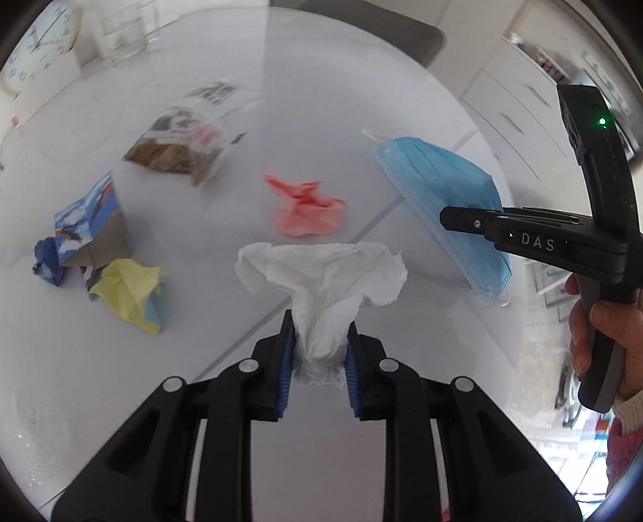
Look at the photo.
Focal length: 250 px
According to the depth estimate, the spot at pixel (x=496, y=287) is 15.2 cm from the camera.
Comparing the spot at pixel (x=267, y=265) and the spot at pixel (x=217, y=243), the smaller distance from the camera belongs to the spot at pixel (x=267, y=265).
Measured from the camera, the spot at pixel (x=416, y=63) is 34.6 cm away.
